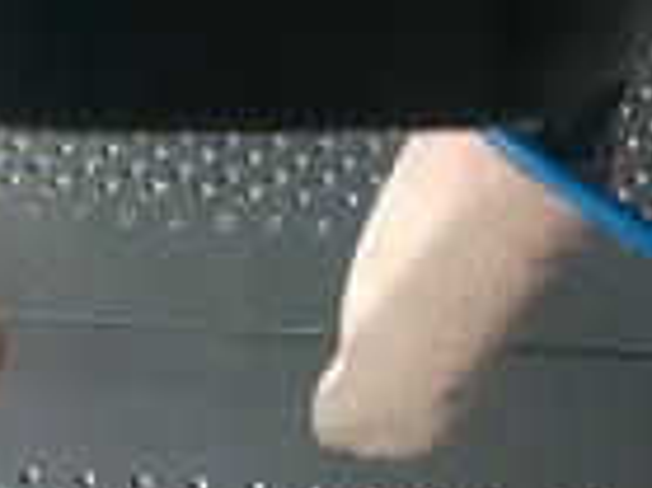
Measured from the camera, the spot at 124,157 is 23.4 in away.
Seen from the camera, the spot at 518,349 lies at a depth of 22.0 in.
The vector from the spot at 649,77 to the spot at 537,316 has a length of 5.9 in.
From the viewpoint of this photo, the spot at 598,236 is 23.6 in away.
